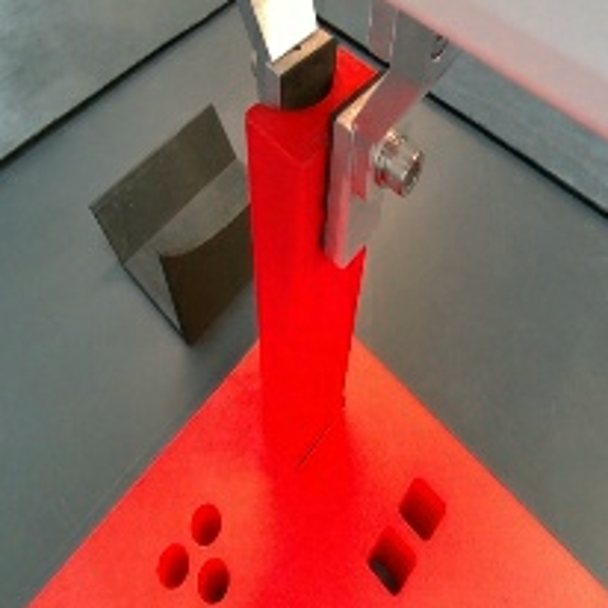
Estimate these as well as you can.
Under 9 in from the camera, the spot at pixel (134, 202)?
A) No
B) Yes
A)
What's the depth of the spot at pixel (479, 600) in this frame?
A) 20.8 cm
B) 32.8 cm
A)
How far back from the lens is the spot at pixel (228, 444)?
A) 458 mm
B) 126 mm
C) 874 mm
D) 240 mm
D)
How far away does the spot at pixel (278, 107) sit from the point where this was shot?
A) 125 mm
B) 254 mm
A)
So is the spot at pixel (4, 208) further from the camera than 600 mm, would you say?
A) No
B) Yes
A)
